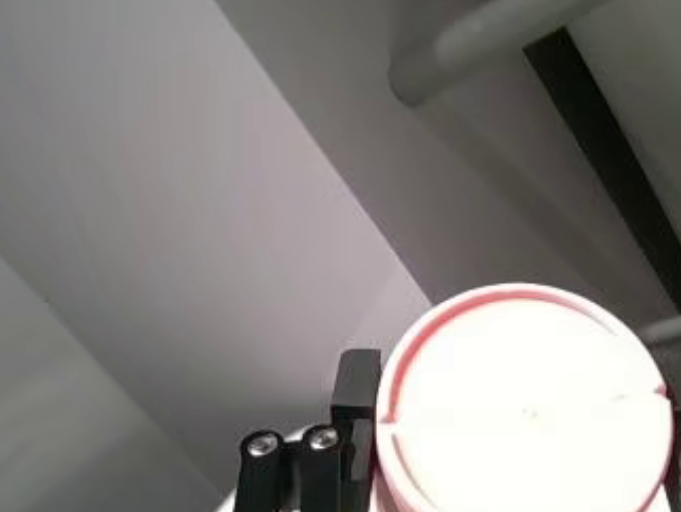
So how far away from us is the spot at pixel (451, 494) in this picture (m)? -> 0.142 metres
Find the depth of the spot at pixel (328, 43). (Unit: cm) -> 72.0 centimetres
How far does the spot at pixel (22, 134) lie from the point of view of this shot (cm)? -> 88.2 centimetres
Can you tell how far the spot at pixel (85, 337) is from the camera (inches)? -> 42.5 inches
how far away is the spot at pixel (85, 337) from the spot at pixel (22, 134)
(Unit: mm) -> 297 millimetres
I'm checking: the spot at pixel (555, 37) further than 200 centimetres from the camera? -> nope
